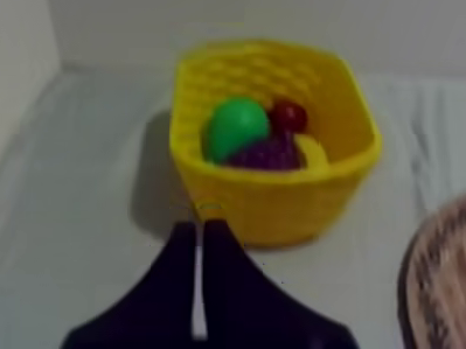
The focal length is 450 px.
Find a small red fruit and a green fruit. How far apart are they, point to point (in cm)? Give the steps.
Small red fruit: pixel (287, 114), depth ≈ 53.1 cm
Green fruit: pixel (238, 127), depth ≈ 50.0 cm
Gap across the image ≈ 6.5 cm
Depth gap = 53.1 - 50.0 = 3.1 cm
Total distance = sqrt(gap across the image^2 + depth gap^2) = sqrt(6.5^2 + 3.1^2) = 7.2 cm
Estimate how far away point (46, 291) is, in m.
0.419
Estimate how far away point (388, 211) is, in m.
0.453
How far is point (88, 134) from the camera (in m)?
0.624
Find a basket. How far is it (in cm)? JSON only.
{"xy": [279, 206], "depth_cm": 38.3}
